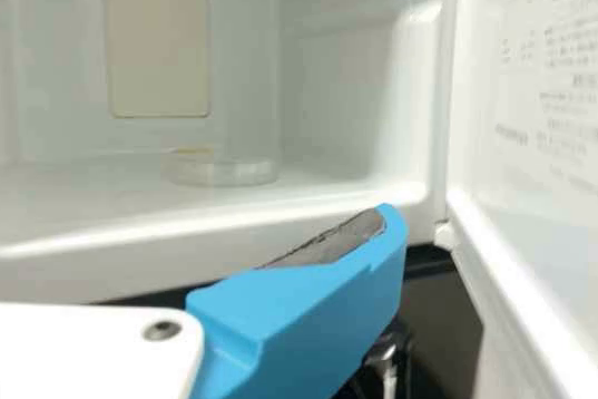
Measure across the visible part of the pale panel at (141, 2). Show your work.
True size ~ 9.6 cm
Edges: (103, 4), (207, 0)
Size in the image = sqrt((207 - 103)**2 + (4 - 0)**2) = 104 px
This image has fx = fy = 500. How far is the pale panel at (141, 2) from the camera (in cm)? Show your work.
Distance = focal length * true size / size in the image = 500 * 9.6 / 104 = 46.2 cm
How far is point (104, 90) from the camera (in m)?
0.481
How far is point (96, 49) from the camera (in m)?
0.473
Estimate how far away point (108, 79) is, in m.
0.483
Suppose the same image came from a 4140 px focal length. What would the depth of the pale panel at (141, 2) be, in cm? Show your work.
Distance = focal length * true size / size in the image = 4140 * 9.6 / 104 = 382.2 cm
